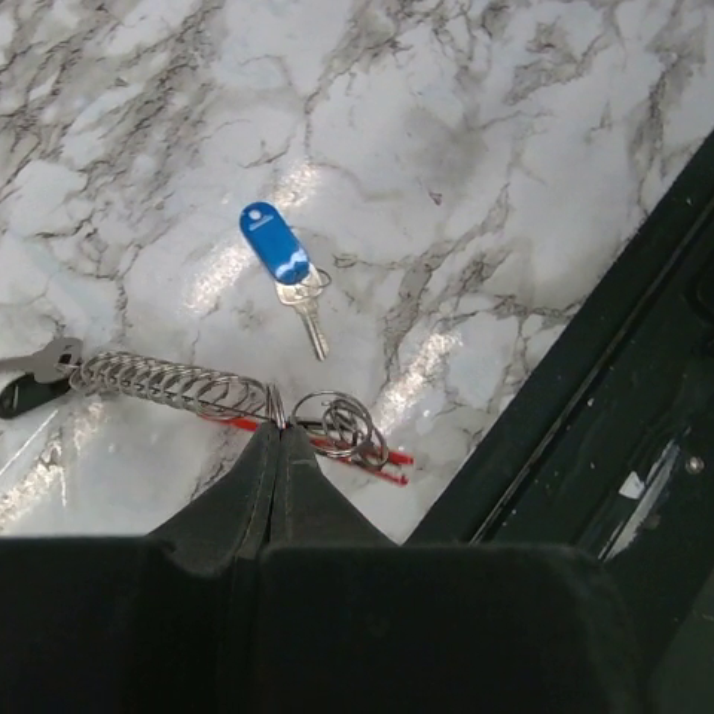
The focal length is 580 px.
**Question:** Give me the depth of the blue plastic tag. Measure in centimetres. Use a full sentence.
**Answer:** Looking through the camera, the blue plastic tag is about 30.9 cm away.

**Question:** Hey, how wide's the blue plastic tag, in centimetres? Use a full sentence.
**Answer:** The physical width of the blue plastic tag comes out to 2.2 cm.

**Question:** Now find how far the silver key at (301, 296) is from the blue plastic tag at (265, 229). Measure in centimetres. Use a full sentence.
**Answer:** A string stretched from the blue plastic tag at (265, 229) to the silver key at (301, 296) would measure 4.0 cm.

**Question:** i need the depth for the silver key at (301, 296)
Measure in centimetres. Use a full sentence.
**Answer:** The silver key at (301, 296) lies at roughly 31.2 cm from the camera.

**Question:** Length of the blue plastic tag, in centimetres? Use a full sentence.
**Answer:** Measured end to end, the blue plastic tag is approximately 4.9 cm.

